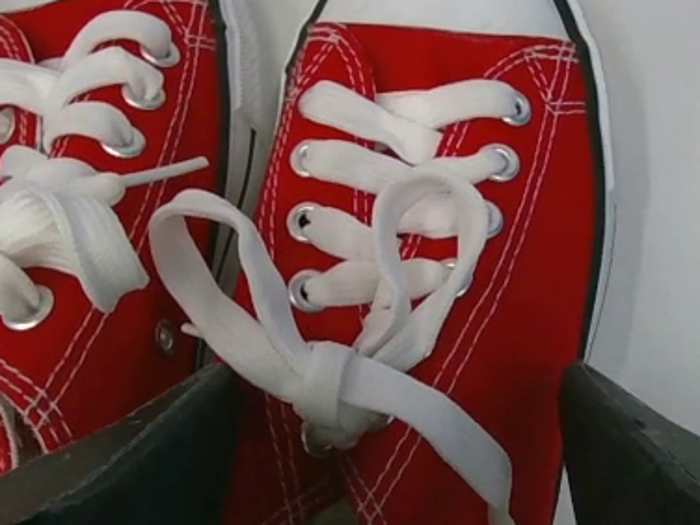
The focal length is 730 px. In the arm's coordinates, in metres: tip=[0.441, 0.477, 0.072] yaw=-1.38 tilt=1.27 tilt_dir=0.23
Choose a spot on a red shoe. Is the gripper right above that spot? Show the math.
Red shoe: pixel (445, 69)
Going straight down, the gripper lands at: (396, 378)
Offset right in the picture: about 0.011 m
Offset up in the picture: about 0.075 m
Picture right, in the arm's axes = (cos(yaw), sin(yaw)) = (cos(-1.38), sin(-1.38)) = (0.190, -0.982)
Picture up, in the arm's axes = (-sin(yaw), cos(yaw)) = (0.982, 0.190)
Move = offset right * picture right + offset up * picture up = 0.011 * (0.190, -0.982) + 0.075 * (0.982, 0.190) = (0.076, 0.003) m
Target = tip + move = (0.441, 0.477) + (0.076, 0.003) = (0.517, 0.480) m
Distance to move = sqrt(0.076^2 + 0.003^2) = 0.076 m
Lined up (within 0.02 m)? 0.076 >= 0.02, so no
